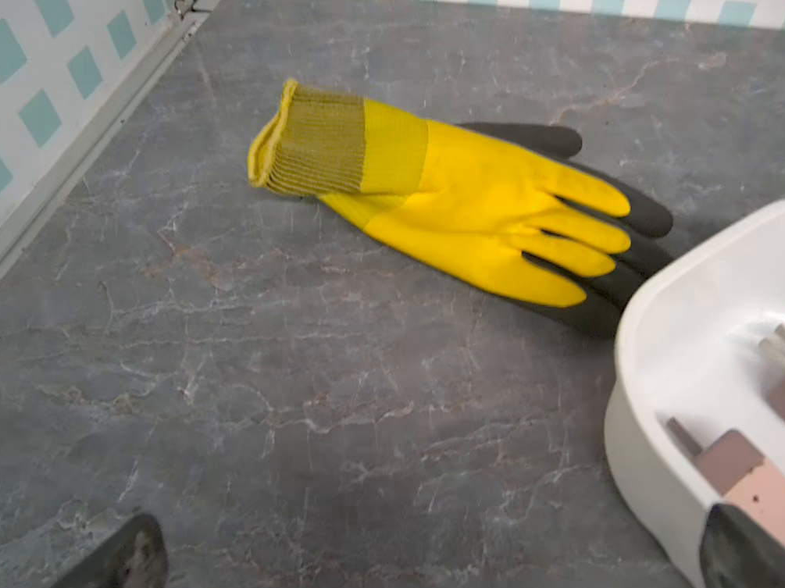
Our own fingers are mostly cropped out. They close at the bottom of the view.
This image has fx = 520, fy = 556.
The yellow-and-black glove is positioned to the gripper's right.
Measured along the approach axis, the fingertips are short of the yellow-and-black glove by 208 mm.
